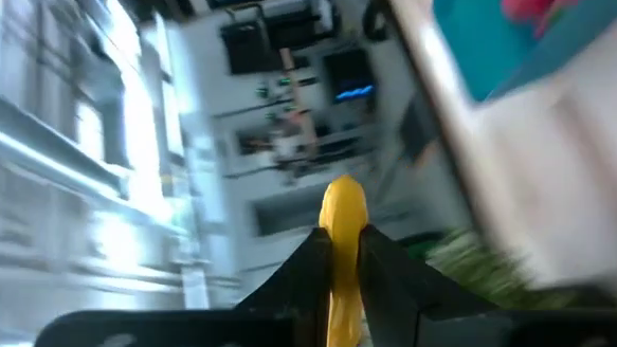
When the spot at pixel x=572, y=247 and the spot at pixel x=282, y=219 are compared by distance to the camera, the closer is the spot at pixel x=572, y=247.
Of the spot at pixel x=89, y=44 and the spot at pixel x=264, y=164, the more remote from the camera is the spot at pixel x=264, y=164.
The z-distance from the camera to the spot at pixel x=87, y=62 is 3.0 metres.
